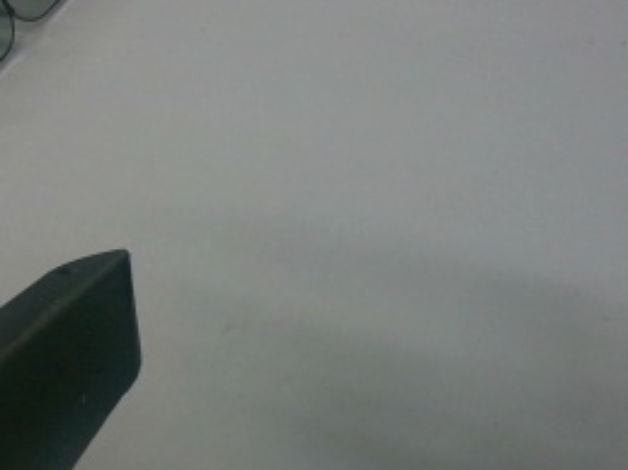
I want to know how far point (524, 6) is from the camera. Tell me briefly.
Close to 20.4 centimeters.
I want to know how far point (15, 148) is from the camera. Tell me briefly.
Close to 18.9 centimeters.
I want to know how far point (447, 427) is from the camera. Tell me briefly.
Close to 12.0 centimeters.
